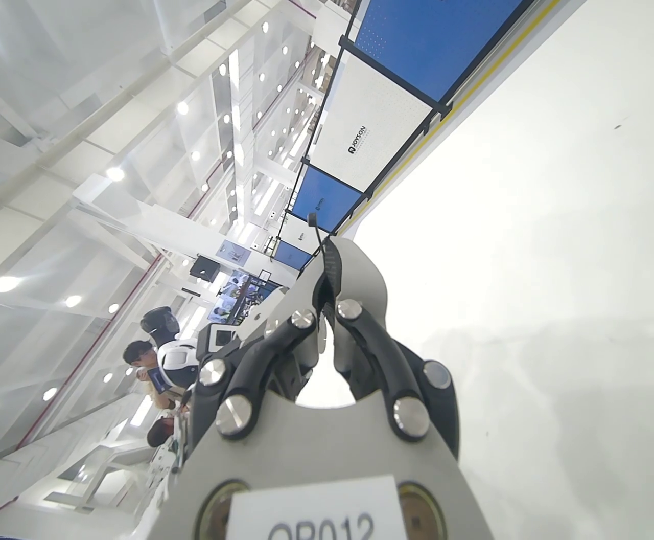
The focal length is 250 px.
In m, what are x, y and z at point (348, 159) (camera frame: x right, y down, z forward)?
(0.216, -1.218, 2.868)

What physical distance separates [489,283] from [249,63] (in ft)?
21.899

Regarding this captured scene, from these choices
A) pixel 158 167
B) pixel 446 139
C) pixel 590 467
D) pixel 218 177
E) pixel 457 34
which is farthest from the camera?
pixel 218 177

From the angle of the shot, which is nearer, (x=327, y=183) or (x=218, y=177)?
(x=327, y=183)

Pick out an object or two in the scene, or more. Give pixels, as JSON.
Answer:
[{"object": "tie", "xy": [318, 229]}]

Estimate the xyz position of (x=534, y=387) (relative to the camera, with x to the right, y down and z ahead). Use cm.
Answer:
(12.7, 8.2, 14.4)

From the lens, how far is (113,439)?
14.838ft

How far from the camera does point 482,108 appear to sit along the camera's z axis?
354mm

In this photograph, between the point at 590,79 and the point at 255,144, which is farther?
the point at 255,144

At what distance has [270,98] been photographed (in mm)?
6097

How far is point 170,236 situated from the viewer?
13.834 feet

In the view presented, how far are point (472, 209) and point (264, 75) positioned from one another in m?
7.286

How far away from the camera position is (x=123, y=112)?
12.505ft

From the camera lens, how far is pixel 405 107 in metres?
2.183

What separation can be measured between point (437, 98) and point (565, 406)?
100.34 inches

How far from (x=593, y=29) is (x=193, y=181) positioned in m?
6.643

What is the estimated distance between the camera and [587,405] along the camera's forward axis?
0.393 feet

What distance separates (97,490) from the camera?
3759mm
